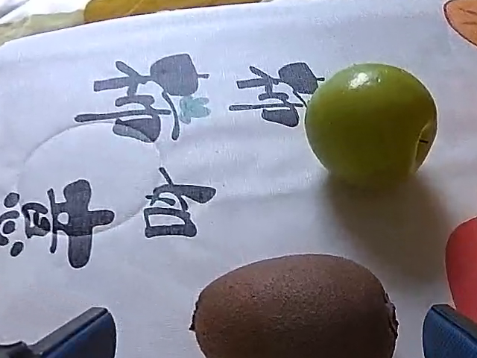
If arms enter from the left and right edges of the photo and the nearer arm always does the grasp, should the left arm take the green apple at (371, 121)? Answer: No
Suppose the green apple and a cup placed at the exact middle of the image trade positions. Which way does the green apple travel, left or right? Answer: Left
